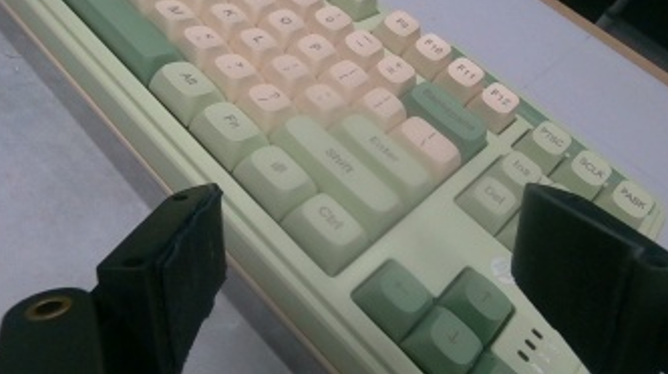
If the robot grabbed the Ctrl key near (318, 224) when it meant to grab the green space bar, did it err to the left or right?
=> Right.
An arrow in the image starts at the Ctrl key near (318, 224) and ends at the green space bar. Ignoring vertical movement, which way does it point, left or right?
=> Left.
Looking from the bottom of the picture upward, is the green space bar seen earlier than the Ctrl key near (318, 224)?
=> No.
